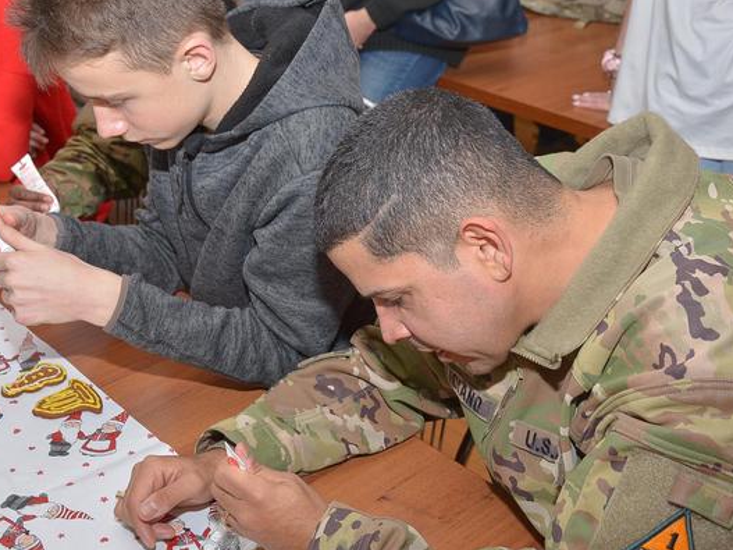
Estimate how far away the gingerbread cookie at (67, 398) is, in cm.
130.4
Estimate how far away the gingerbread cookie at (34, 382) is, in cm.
135.4
